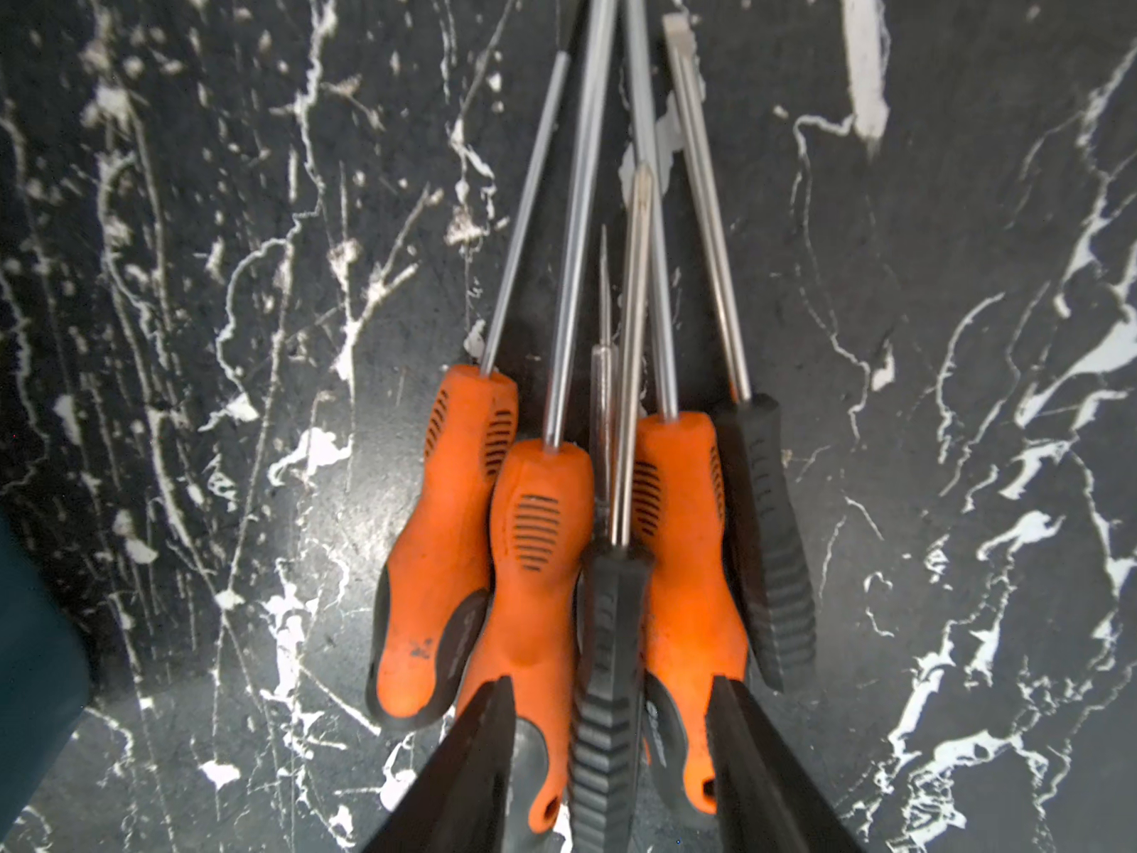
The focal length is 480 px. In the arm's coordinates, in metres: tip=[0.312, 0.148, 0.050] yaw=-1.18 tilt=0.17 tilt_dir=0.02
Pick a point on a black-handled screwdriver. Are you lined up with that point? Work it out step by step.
Black-handled screwdriver: at (614, 605)
Going straight down, the gripper lands at: (617, 670)
Error right in the picture ~ -0.001 m
Error up in the picture ~ 0.014 m
Picture right, in the arm's axes = (cos(yaw), sin(yaw)) = (cos(-1.18), sin(-1.18)) = (0.381, -0.925)
Picture up, in the arm's axes = (-sin(yaw), cos(yaw)) = (0.925, 0.381)
Move = error right * picture right + error up * picture up = -0.001 * (0.381, -0.925) + 0.014 * (0.925, 0.381) = (0.013, 0.006) m
New position = tip + move = (0.312, 0.148) + (0.013, 0.006) = (0.325, 0.154) m
Length of the move = sqrt(0.013**2 + 0.006**2) = 0.014 m
Lined up (within 0.02 m)? 0.014 < 0.02, so yes
